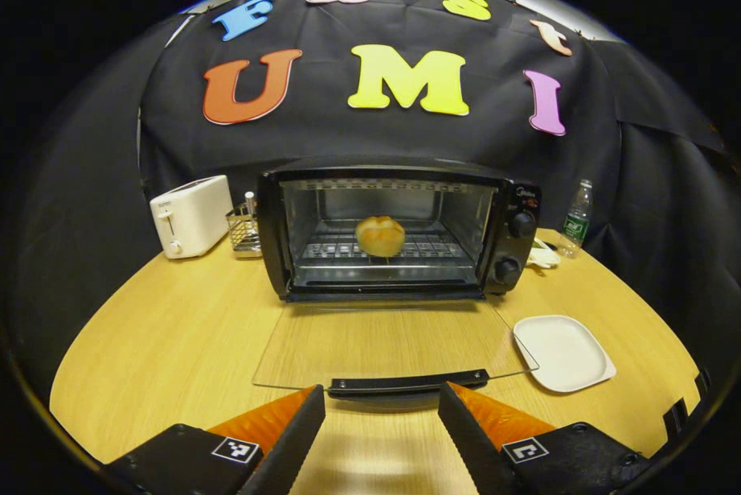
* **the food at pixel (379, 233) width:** 67 mm.
